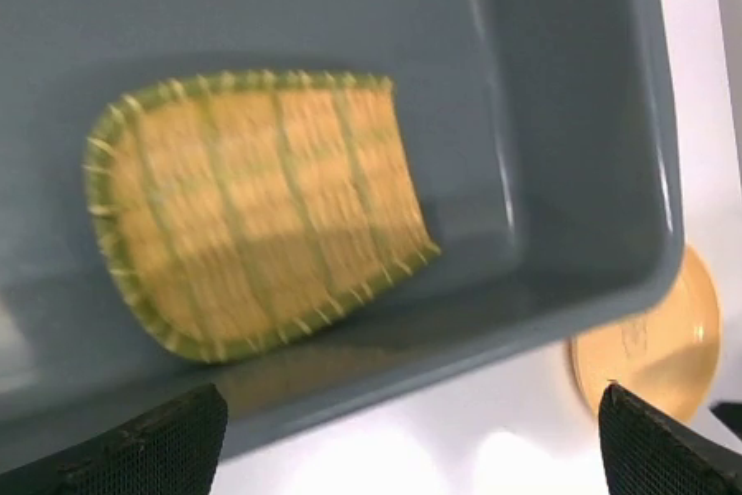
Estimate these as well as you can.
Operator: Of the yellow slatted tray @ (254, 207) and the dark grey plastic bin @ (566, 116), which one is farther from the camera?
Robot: dark grey plastic bin
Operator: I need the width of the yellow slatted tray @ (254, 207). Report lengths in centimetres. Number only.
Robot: 21.1
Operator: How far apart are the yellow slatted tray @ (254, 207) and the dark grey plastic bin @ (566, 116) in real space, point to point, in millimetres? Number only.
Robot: 235
